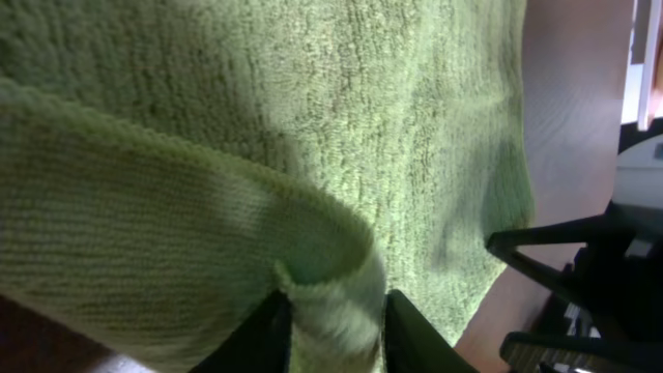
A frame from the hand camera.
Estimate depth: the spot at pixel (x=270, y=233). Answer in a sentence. Relative to the camera, the spot at pixel (x=270, y=233) sits at a depth of 0.100 meters.
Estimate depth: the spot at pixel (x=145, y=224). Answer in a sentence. Relative to the camera, the spot at pixel (x=145, y=224) sits at a depth of 0.080 meters.
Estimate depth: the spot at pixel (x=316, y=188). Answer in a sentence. Relative to the camera, the spot at pixel (x=316, y=188) sits at a depth of 0.118 meters.
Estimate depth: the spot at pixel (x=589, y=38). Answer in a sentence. Relative to the camera, the spot at pixel (x=589, y=38) sits at a depth of 0.389 meters.
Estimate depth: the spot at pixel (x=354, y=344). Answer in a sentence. Relative to the camera, the spot at pixel (x=354, y=344) sits at a depth of 0.094 meters.
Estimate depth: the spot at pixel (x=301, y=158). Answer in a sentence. Relative to the camera, the spot at pixel (x=301, y=158) sits at a depth of 0.114 meters.
